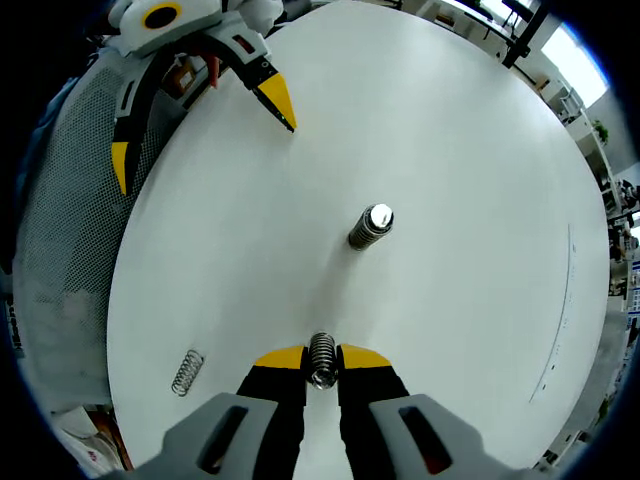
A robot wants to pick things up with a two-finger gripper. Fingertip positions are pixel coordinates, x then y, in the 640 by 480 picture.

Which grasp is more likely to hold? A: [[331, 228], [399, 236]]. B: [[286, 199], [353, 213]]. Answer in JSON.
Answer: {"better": "A", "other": "finger_hits_object"}

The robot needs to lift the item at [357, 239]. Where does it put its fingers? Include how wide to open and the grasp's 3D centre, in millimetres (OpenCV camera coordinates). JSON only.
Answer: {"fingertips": [[344, 209], [387, 255]], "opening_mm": 37, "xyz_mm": [25, -9, 123]}

